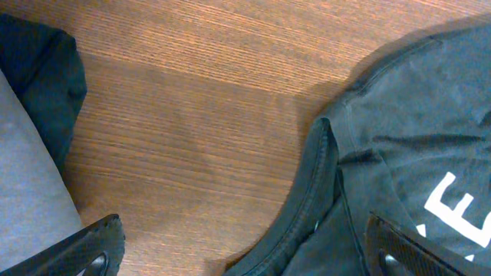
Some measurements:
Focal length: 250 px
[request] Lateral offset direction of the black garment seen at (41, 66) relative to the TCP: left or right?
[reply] From what I can see, left.
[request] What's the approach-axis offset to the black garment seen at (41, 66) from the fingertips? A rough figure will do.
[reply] Looks like 4 in.
